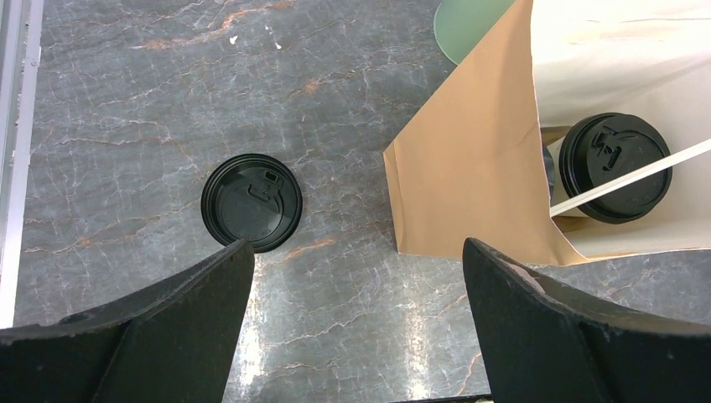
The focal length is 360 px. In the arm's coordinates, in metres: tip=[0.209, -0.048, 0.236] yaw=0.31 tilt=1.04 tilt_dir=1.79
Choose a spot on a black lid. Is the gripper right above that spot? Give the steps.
Black lid: pixel (250, 203)
Going straight down, the gripper lands at: (326, 254)
Error right in the image ≈ -0.074 m
Error up in the image ≈ 0.049 m
Image right, in the arm's axes = (cos(yaw), sin(yaw)) = (cos(0.31), sin(0.31)) = (0.952, 0.305)
Image up, in the arm's axes = (-sin(yaw), cos(yaw)) = (-0.305, 0.952)
Move = error right * image right + error up * image up = -0.074 * (0.952, 0.305) + 0.049 * (-0.305, 0.952) = (-0.085, 0.024) m
New position = tip + move = (0.209, -0.048) + (-0.085, 0.024) = (0.124, -0.024) m
Length of the move = sqrt((-0.085)^2 + 0.024^2) = 0.088 m
Lined up (within 0.02 m)? 0.088 >= 0.02, so no
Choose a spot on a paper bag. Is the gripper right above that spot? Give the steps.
Paper bag: pixel (467, 185)
Going straight down, the gripper lands at: (326, 254)
Error right in the image ≈ 0.068 m
Error up in the image ≈ 0.036 m
Image right, in the arm's axes = (cos(yaw), sin(yaw)) = (cos(0.31), sin(0.31)) = (0.952, 0.305)
Image up, in the arm's axes = (-sin(yaw), cos(yaw)) = (-0.305, 0.952)
Move = error right * image right + error up * image up = 0.068 * (0.952, 0.305) + 0.036 * (-0.305, 0.952) = (0.054, 0.055) m
New position = tip + move = (0.209, -0.048) + (0.054, 0.055) = (0.263, 0.007) m
Length of the move = sqrt(0.054^2 + 0.055^2) = 0.077 m
Lined up (within 0.02 m)? 0.077 >= 0.02, so no
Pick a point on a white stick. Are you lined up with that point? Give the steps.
White stick: pixel (680, 155)
Going straight down, the gripper lands at: (326, 254)
Error right in the image ≈ 0.205 m
Error up in the image ≈ 0.055 m
Image right, in the arm's axes = (cos(yaw), sin(yaw)) = (cos(0.31), sin(0.31)) = (0.952, 0.305)
Image up, in the arm's axes = (-sin(yaw), cos(yaw)) = (-0.305, 0.952)
Move = error right * image right + error up * image up = 0.205 * (0.952, 0.305) + 0.055 * (-0.305, 0.952) = (0.178, 0.115) m
New position = tip + move = (0.209, -0.048) + (0.178, 0.115) = (0.387, 0.067) m
Length of the move = sqrt(0.178^2 + 0.115^2) = 0.212 m
Lined up (within 0.02 m)? 0.212 >= 0.02, so no
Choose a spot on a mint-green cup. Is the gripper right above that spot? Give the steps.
Mint-green cup: pixel (465, 17)
Going straight down, the gripper lands at: (326, 254)
Error right in the image ≈ 0.146 m
Error up in the image ≈ 0.250 m
Image right, in the arm's axes = (cos(yaw), sin(yaw)) = (cos(0.31), sin(0.31)) = (0.952, 0.305)
Image up, in the arm's axes = (-sin(yaw), cos(yaw)) = (-0.305, 0.952)
Move = error right * image right + error up * image up = 0.146 * (0.952, 0.305) + 0.250 * (-0.305, 0.952) = (0.063, 0.283) m
New position = tip + move = (0.209, -0.048) + (0.063, 0.283) = (0.272, 0.235) m
Length of the move = sqrt(0.063^2 + 0.283^2) = 0.290 m
Lined up (within 0.02 m)? 0.290 >= 0.02, so no
